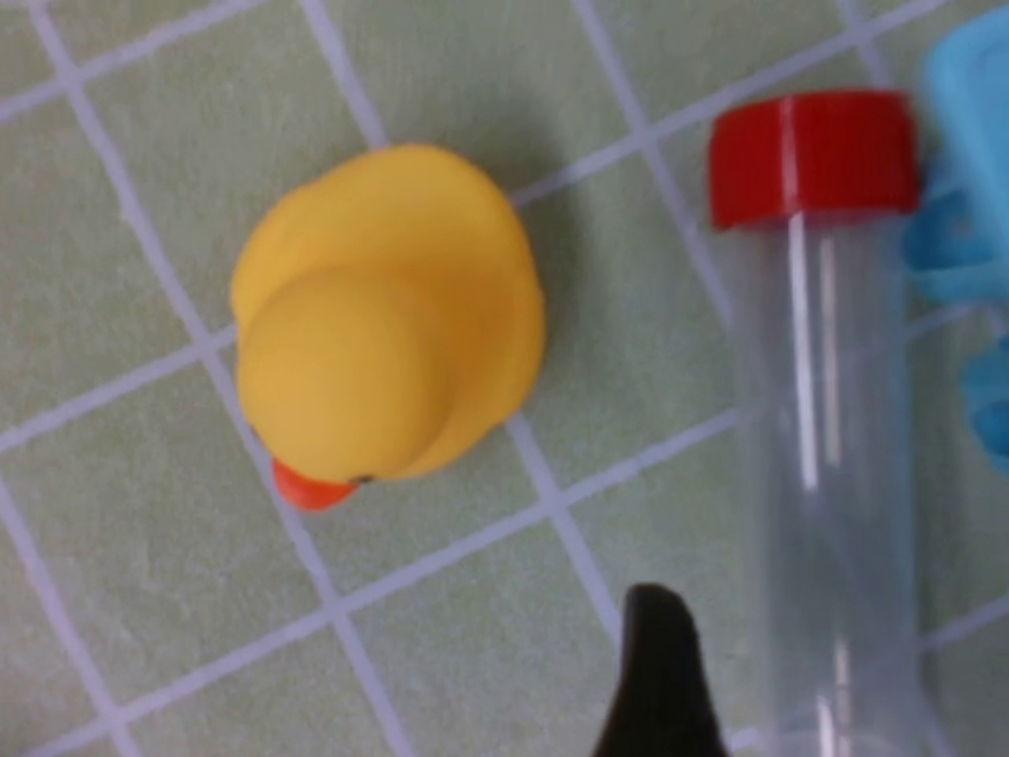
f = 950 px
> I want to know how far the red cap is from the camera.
139 mm.
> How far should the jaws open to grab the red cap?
19 mm.
